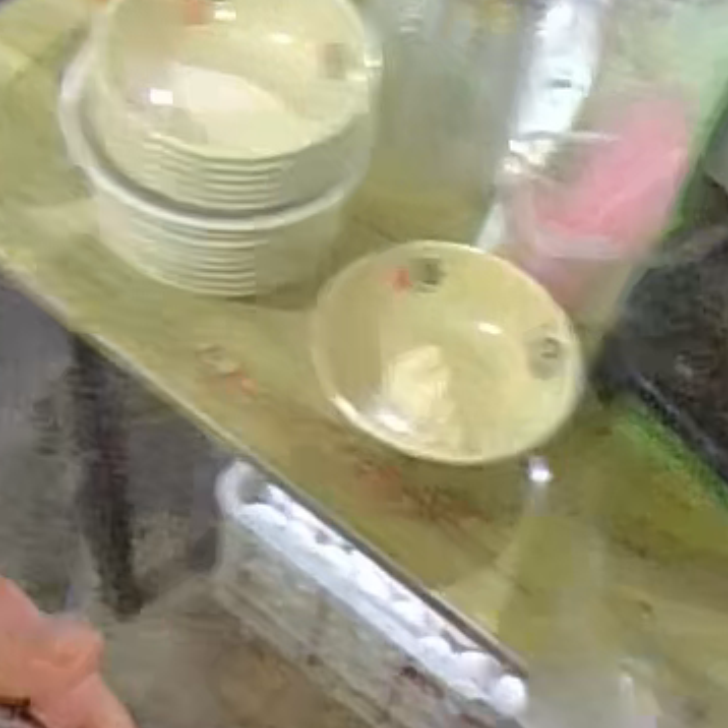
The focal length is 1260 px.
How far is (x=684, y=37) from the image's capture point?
90.3 centimetres

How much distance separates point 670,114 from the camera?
0.811 metres

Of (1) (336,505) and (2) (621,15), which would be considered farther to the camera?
(2) (621,15)

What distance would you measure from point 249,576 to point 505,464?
2.189ft

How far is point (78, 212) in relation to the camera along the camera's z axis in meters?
0.851

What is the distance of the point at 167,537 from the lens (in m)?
1.530

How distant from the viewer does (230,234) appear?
0.745m

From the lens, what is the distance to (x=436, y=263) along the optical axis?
0.818 m

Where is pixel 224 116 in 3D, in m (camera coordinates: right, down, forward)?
(-0.084, -0.149, 0.748)

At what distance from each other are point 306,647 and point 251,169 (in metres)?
0.811

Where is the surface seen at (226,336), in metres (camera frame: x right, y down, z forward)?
(-0.091, -0.019, 0.831)

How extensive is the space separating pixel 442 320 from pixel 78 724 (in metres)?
0.463

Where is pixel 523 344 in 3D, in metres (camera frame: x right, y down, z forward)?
(0.100, -0.013, 0.808)

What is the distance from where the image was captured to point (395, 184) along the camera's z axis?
3.083 ft

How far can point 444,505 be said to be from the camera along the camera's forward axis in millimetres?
775

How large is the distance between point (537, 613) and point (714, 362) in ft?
0.584

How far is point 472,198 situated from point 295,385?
0.205 metres

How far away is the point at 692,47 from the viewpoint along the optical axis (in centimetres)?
90.2

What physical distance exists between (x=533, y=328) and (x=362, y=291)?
112 millimetres

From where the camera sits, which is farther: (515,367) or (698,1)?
(698,1)
